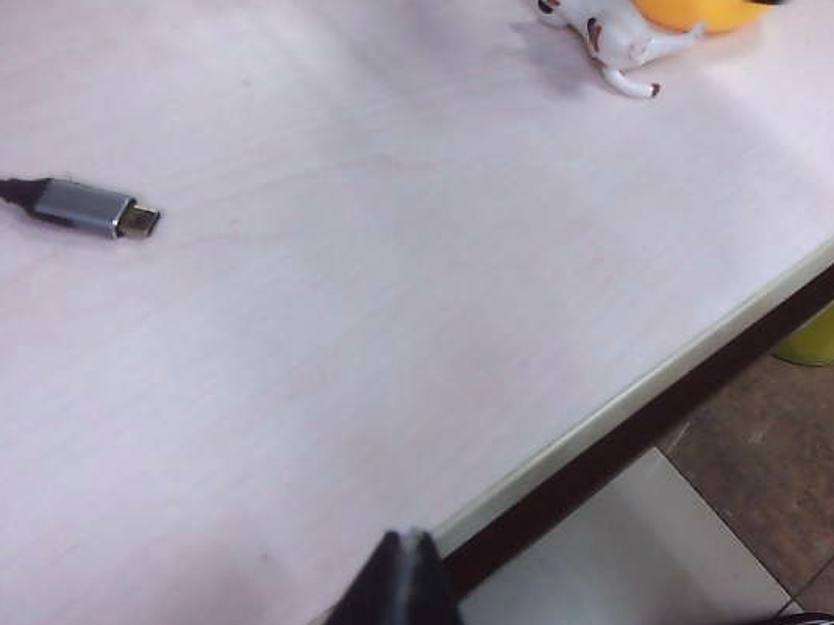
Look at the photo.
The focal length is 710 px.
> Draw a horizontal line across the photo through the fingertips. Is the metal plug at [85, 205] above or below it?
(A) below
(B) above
(B)
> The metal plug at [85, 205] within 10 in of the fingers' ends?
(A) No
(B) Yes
(B)
